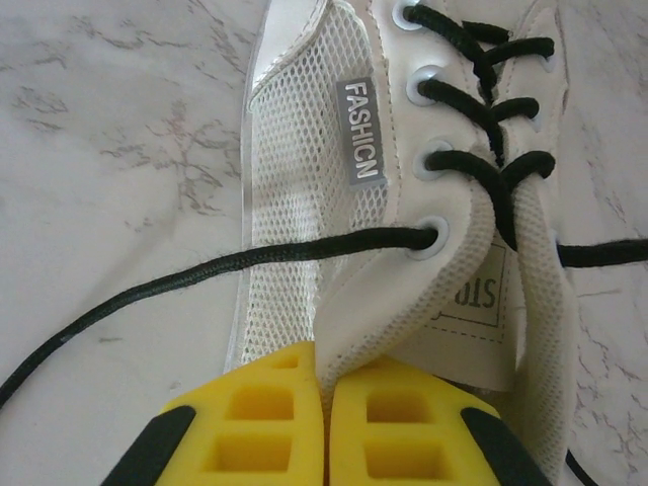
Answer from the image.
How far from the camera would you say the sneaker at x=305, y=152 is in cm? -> 12.1 cm
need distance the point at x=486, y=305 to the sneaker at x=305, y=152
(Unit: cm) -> 6.7 cm
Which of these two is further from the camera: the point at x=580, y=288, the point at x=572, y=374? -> the point at x=580, y=288
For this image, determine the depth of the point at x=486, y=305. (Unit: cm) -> 8.6 cm
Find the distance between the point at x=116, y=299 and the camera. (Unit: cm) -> 12.5 cm
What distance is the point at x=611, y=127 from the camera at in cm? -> 17.4 cm
